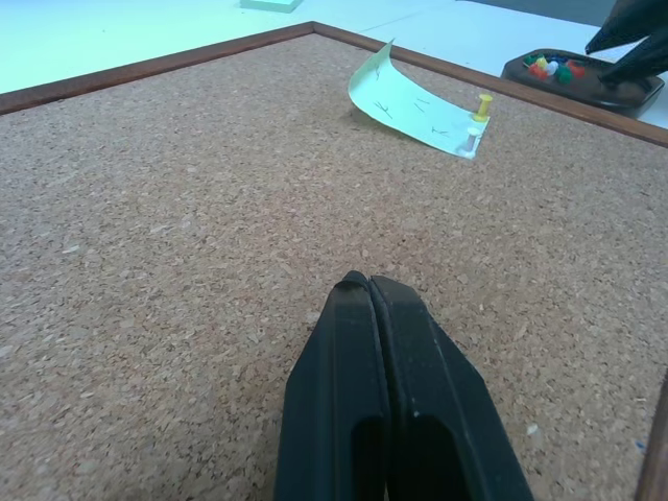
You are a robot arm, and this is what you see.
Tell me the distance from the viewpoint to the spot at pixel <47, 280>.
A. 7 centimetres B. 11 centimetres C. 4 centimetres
B
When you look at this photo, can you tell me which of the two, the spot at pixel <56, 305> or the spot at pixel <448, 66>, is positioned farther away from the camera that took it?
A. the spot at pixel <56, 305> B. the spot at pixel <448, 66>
B
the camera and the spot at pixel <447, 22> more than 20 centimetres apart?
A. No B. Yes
B
